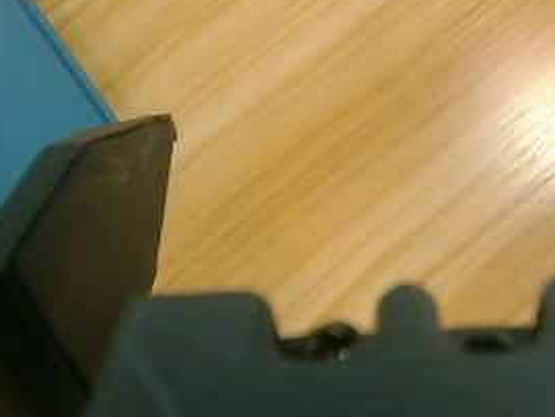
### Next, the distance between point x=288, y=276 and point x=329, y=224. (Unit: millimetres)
roughly 30 mm

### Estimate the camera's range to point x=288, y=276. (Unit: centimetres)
roughly 29.0 cm

